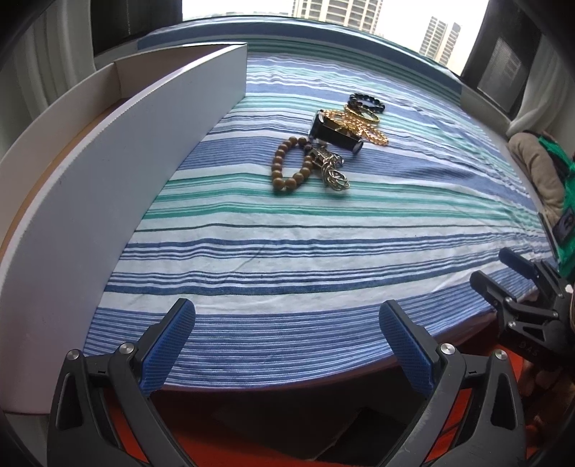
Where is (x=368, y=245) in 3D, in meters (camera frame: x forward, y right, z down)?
(0.195, 0.076, 0.008)

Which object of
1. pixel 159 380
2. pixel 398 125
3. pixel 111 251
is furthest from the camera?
pixel 398 125

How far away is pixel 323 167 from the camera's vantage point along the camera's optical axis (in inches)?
8.83

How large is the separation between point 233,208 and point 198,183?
0.052 m

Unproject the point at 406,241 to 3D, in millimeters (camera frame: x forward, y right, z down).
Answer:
(203, 123, 5)

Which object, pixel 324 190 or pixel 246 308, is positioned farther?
pixel 324 190

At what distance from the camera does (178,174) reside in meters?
0.215

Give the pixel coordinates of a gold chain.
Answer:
[363, 124]

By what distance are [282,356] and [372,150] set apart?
0.901ft

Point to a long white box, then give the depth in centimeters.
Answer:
(107, 172), 12.0 centimeters

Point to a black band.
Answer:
[334, 134]

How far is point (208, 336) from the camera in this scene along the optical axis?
0.459ft

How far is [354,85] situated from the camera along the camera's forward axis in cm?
41.9

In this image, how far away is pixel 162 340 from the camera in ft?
0.234

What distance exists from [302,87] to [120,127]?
365 millimetres

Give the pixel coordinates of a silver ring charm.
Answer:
[334,176]

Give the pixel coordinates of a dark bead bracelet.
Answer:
[366, 102]

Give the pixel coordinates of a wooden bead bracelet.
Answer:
(287,166)

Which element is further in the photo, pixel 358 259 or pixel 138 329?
pixel 358 259

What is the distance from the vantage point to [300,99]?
33.1 centimetres

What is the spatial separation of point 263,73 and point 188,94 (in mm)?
309

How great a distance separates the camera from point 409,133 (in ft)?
1.073

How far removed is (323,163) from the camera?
0.225m
